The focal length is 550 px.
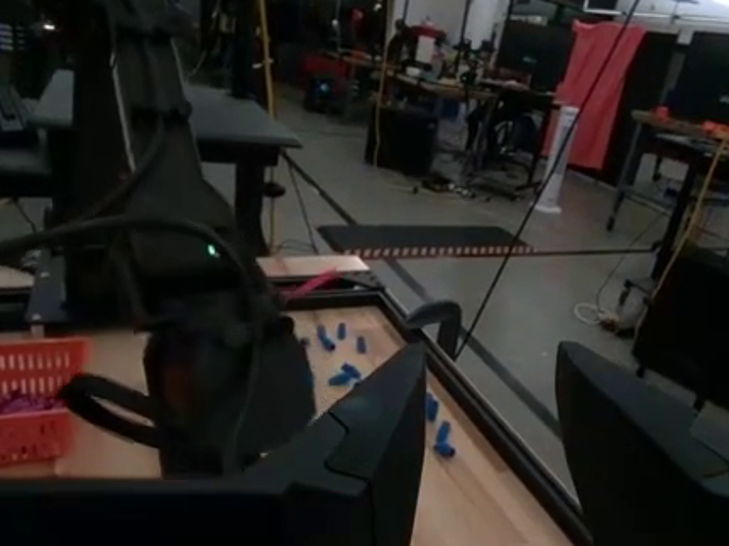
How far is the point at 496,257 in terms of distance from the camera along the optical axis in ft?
11.34

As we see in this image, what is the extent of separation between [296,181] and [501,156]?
195.5 centimetres

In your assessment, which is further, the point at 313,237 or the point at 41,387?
the point at 313,237

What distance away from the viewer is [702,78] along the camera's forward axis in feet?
8.50

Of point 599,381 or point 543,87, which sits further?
point 543,87

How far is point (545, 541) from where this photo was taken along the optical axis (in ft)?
1.50

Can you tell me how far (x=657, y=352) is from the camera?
226.9 cm

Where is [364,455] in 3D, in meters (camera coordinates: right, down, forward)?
(0.000, 0.021, 0.064)

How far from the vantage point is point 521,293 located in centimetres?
297.4

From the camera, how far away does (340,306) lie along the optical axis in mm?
799

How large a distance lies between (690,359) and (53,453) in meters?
2.36

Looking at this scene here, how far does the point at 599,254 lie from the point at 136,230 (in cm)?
388.0

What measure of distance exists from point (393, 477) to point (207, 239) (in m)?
0.28

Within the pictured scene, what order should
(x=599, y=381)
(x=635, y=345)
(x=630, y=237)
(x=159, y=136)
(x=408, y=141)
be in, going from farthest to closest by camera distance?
(x=408, y=141)
(x=630, y=237)
(x=635, y=345)
(x=159, y=136)
(x=599, y=381)

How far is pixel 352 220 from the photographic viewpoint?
367.8 cm

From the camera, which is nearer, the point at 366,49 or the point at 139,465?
the point at 139,465

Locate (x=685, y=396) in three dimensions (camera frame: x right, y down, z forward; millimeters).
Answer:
(1354, 522, 2164)

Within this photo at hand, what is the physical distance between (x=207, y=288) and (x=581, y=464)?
26.9 centimetres

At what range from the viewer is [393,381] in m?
0.09

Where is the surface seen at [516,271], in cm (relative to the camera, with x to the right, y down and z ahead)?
(92.5, -1.0, 325.2)

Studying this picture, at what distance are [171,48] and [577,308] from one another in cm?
281.5

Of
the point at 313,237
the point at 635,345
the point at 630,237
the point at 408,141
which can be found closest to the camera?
the point at 635,345

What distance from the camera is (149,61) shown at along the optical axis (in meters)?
0.38
